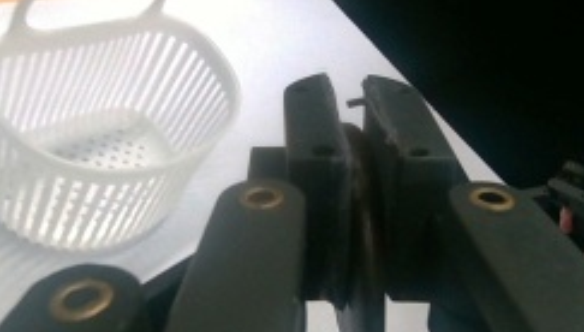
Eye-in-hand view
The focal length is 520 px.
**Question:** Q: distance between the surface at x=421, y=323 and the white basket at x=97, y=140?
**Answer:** 0.279 m

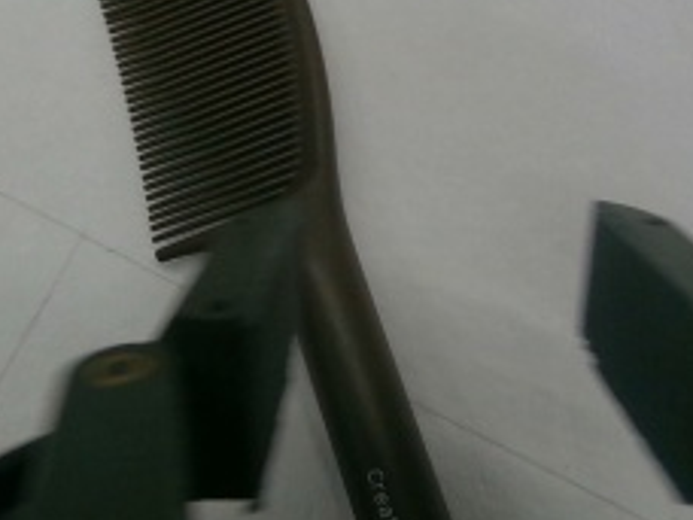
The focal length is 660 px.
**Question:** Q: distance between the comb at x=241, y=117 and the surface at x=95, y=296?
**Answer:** 0.057 m

